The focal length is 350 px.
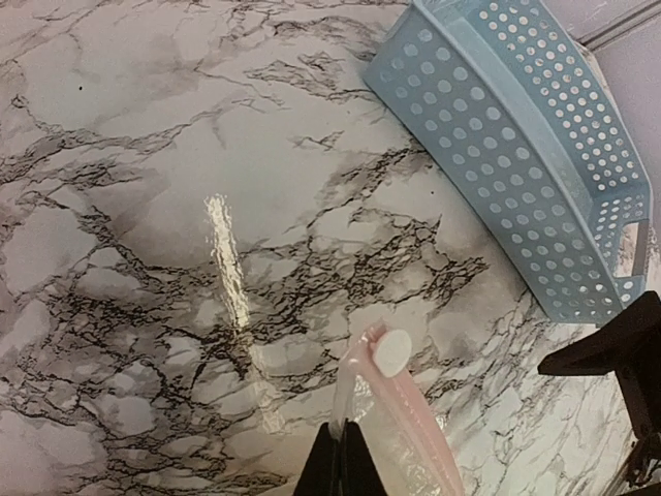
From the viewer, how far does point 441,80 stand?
0.182 metres

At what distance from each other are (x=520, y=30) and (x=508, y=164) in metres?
0.206

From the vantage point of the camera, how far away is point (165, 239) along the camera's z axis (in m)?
0.165

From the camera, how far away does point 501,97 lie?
16.3 cm

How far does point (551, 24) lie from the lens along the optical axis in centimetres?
24.5

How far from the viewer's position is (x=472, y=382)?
0.231 m

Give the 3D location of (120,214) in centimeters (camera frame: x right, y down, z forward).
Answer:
(-11.2, -2.1, 15.7)

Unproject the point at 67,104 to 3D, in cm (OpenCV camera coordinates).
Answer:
(-15.6, -8.7, 14.8)

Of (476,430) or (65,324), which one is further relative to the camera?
(476,430)

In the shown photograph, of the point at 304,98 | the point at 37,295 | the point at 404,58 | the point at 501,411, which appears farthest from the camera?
the point at 501,411

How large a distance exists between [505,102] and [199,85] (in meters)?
0.177

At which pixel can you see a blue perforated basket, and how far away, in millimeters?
(527, 155), 178 millimeters

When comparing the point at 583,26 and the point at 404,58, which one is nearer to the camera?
the point at 404,58

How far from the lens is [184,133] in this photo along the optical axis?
17.6cm

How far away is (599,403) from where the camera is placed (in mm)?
313

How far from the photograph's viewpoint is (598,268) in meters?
0.191

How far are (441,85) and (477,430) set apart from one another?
0.242 metres

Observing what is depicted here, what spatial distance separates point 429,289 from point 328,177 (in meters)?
0.098
